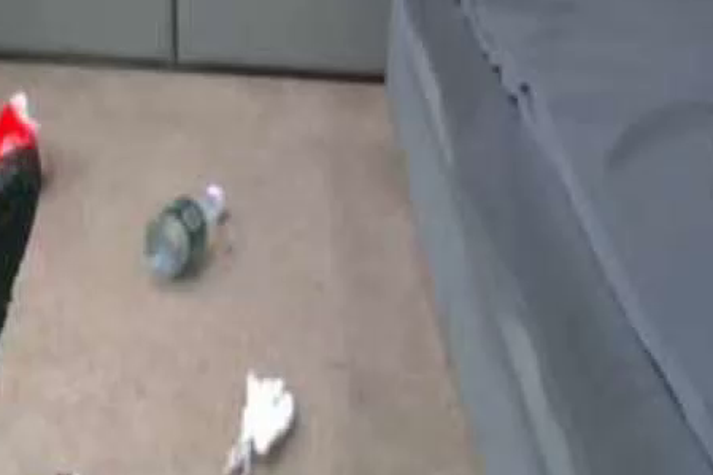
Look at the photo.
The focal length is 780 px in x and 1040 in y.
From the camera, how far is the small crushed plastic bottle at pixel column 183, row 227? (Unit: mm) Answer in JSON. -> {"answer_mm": 960}
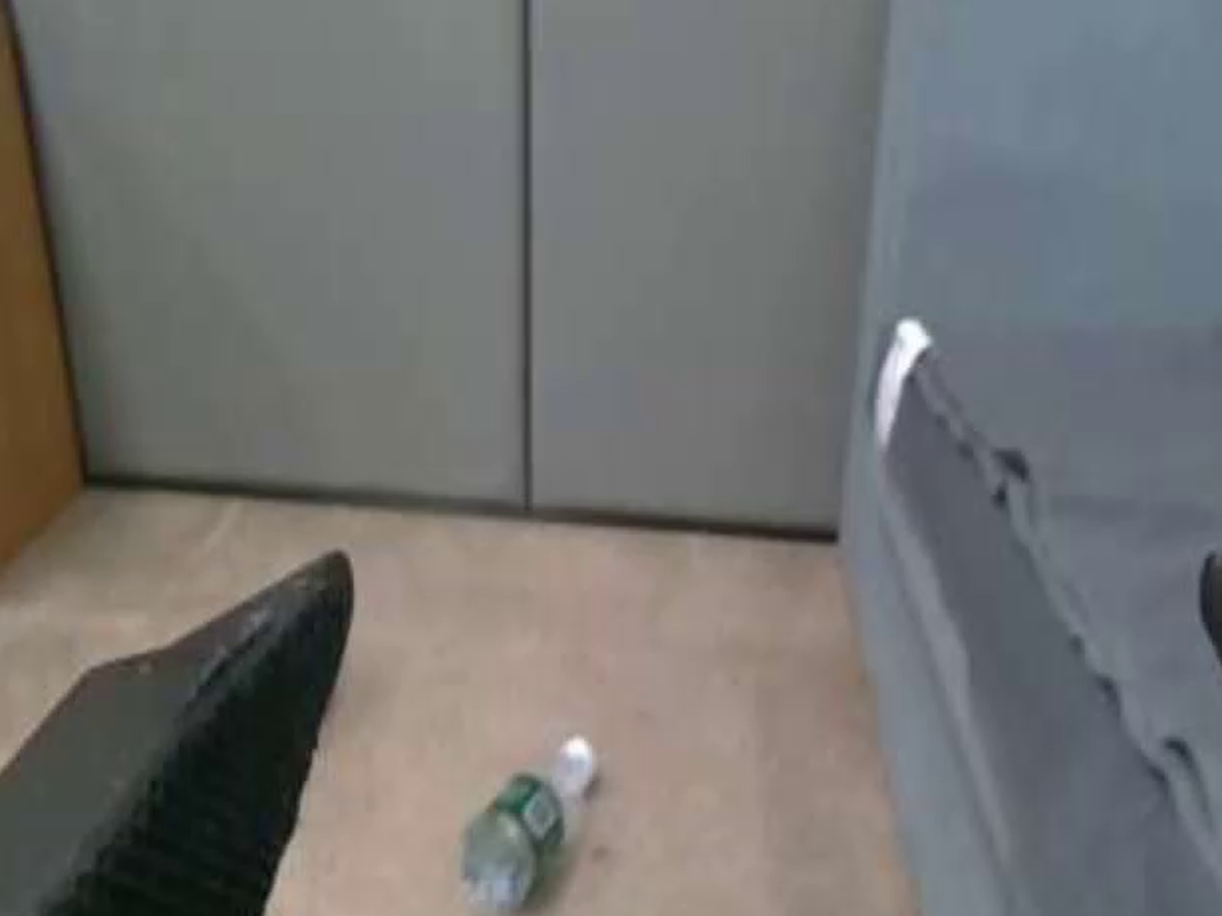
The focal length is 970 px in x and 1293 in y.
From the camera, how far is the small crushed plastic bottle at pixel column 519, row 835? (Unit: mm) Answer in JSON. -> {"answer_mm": 726}
